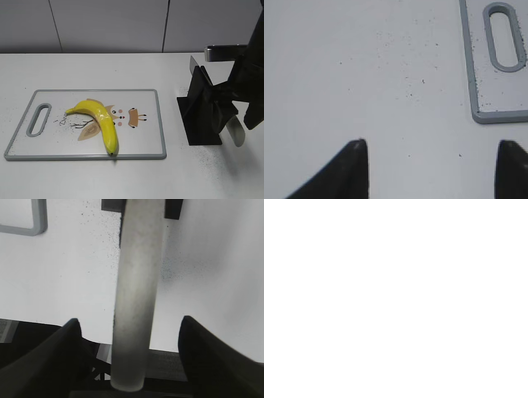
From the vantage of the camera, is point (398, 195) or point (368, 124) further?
point (368, 124)

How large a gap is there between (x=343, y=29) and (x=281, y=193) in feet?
0.704

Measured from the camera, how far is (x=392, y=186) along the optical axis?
0.347 metres

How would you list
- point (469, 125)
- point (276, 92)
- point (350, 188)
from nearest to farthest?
point (350, 188), point (469, 125), point (276, 92)

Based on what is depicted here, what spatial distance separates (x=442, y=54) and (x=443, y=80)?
38 millimetres

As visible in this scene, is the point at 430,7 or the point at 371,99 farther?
the point at 430,7

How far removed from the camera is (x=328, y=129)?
0.392 meters

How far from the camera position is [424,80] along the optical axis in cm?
40.6

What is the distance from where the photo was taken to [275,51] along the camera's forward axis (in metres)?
0.468

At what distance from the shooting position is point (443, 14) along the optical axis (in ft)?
1.501

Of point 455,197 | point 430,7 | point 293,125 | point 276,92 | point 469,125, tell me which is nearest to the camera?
point 455,197

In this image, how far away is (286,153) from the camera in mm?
385

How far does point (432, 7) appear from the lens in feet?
1.534

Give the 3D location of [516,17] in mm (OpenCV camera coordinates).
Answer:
(149, -102, 427)

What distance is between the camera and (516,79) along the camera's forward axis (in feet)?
1.246

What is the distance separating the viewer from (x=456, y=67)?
1.339 feet

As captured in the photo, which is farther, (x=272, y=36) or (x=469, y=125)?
(x=272, y=36)

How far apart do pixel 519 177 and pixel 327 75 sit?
362 mm

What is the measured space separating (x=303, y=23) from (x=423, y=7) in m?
0.162

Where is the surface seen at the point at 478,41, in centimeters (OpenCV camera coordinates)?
(9.8, -7.0, 41.8)

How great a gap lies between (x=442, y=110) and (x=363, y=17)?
0.181m

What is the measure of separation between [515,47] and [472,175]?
0.163 meters

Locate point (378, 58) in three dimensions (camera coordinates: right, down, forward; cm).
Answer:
(-2.1, -5.0, 43.4)
